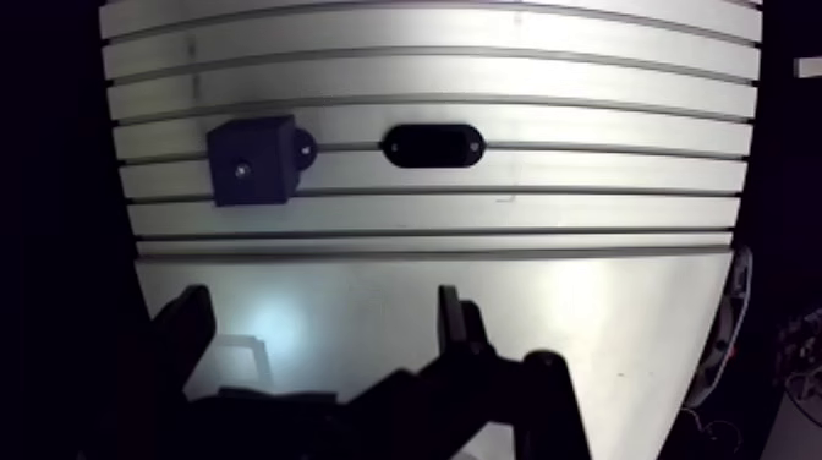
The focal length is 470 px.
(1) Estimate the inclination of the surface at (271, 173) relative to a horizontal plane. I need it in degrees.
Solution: 1
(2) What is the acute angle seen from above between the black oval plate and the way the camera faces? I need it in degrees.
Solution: 90
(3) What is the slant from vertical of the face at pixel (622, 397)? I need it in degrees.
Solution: 90
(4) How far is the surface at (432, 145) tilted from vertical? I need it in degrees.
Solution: 81
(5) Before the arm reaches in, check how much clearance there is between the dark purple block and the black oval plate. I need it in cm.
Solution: 6.8
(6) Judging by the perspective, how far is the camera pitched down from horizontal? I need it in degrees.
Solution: 69
